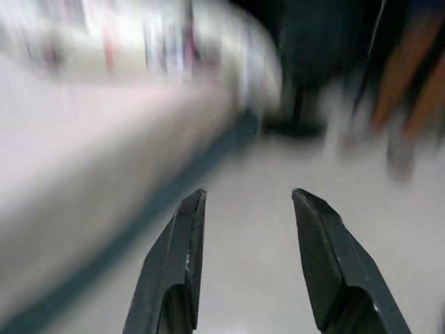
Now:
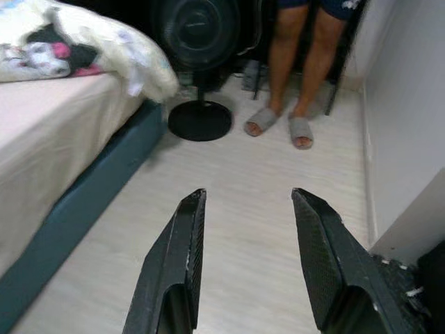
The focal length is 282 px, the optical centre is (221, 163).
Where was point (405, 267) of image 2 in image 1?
out of view
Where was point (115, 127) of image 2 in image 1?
[221, 123]
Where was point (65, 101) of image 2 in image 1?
[191, 94]
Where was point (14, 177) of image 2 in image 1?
[144, 150]
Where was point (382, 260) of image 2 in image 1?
out of view
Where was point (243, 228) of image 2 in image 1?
hidden
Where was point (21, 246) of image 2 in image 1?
[134, 208]
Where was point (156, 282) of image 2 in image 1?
on the gripper
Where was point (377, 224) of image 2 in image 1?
out of view
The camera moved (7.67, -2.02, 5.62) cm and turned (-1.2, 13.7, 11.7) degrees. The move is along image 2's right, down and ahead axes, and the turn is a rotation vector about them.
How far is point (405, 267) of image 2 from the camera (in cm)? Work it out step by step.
In image 1: out of view, so can't triangulate
Depth: about 88.6 cm
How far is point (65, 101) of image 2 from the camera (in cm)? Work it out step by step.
In image 1: (191, 94)
Lens distortion: small
Without the rotation = (191, 94) rotated by (1.2, -13.7, -11.7) degrees = (104, 98)
Shift in x = 104 - 65 = 39 px
Pixels from centre = 104 - 221 = -117 px
Depth = (focal length * move right - pixels from centre * move ahead) / shift = (282 * 7.67 - (-117) * 5.62) / 39 = (2162.94 - (-657.54)) / 39 = 2820.48 / 39 = 72.3 cm
